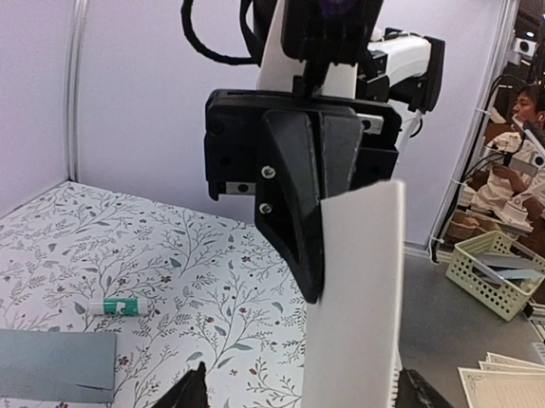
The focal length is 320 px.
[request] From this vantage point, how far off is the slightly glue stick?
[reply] 40.2 centimeters
